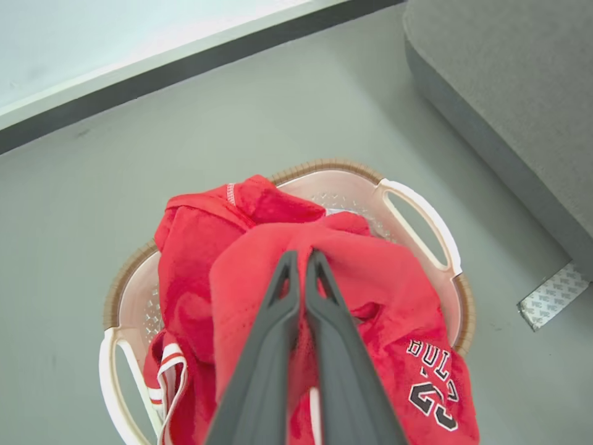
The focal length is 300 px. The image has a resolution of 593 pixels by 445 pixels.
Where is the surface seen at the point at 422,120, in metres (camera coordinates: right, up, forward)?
(0.228, 0.183, 0.548)

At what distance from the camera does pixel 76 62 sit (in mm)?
468

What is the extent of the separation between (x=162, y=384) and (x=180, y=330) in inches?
2.69

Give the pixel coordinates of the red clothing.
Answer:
(246, 260)

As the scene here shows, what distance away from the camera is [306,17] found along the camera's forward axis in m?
0.602

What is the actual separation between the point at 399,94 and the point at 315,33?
0.746ft

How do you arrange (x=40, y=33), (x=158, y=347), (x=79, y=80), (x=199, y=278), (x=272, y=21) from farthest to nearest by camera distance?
(x=272, y=21) > (x=79, y=80) > (x=40, y=33) > (x=199, y=278) > (x=158, y=347)

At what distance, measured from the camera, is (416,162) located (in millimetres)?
512

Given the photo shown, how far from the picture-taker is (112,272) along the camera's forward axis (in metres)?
0.429

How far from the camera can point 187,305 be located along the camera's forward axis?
0.290m

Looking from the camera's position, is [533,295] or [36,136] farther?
[36,136]

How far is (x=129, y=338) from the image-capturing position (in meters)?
0.258

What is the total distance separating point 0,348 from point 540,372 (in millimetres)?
734

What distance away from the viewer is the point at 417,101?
56.7cm

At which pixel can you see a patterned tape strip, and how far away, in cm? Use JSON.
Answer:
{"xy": [553, 295], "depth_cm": 42.4}

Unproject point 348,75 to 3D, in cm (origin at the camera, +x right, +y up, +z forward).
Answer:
(10.0, 28.3, 59.1)

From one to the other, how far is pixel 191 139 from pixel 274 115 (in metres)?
0.152

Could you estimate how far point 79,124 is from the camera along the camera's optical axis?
53.8 centimetres
